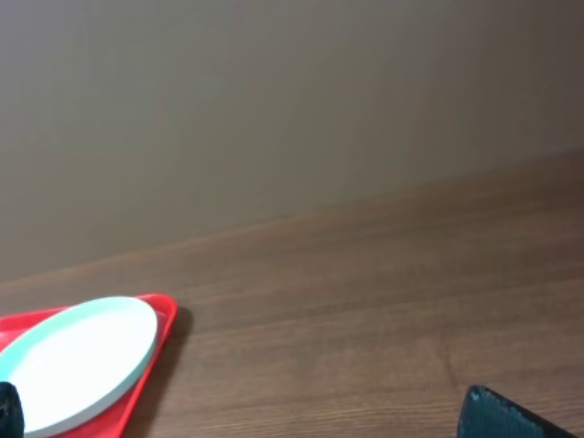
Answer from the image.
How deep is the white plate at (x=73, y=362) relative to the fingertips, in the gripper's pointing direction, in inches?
11.4
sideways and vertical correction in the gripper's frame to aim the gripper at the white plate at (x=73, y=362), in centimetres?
left: 16.8, then down: 22.9
